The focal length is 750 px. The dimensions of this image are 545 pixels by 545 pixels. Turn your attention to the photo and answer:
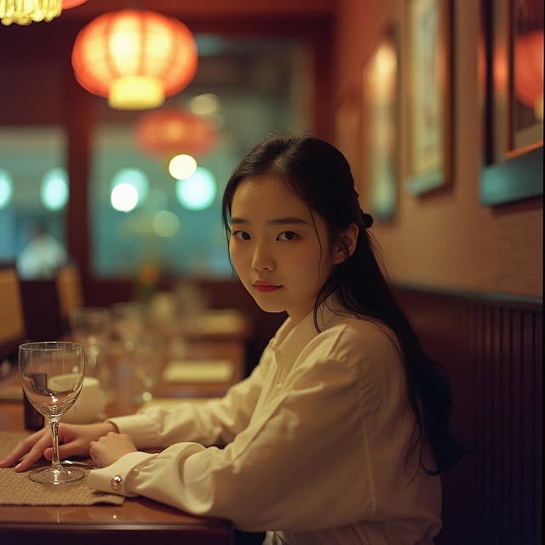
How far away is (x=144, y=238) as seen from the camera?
18.6ft

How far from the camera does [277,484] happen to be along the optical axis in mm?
1010

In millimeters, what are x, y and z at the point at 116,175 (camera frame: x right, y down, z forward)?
(-1143, -707, 5504)

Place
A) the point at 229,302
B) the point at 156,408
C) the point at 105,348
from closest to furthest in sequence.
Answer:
the point at 156,408
the point at 105,348
the point at 229,302

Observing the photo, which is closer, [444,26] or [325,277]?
[325,277]

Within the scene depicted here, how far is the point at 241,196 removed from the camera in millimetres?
1215

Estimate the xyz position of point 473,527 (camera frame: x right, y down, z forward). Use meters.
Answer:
(0.45, 0.57, 1.67)

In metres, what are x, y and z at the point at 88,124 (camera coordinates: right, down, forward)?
(-1.27, -1.02, 5.20)

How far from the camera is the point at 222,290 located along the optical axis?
508cm

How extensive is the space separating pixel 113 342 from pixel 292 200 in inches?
59.8

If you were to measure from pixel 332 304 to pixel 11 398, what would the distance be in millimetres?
992

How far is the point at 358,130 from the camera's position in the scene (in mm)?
4109

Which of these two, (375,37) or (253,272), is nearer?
(253,272)

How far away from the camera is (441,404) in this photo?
1182 mm

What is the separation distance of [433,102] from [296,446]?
1.66 m

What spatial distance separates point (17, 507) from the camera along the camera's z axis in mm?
1043

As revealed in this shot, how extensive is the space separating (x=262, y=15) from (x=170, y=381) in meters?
3.50

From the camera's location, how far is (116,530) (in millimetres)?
968

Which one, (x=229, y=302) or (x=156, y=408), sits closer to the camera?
(x=156, y=408)

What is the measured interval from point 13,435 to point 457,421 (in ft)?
3.40

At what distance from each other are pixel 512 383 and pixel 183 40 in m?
2.35

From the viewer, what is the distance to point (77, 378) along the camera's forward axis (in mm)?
1169

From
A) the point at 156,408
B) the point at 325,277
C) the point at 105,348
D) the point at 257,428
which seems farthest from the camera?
the point at 105,348
